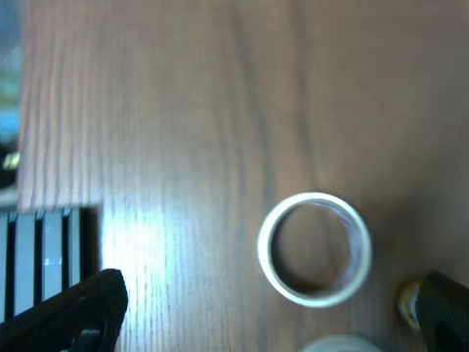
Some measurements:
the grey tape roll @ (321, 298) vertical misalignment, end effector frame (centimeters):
13.7 down
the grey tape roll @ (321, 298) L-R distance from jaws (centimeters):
4.5 right
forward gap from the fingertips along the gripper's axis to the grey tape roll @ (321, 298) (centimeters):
12.4
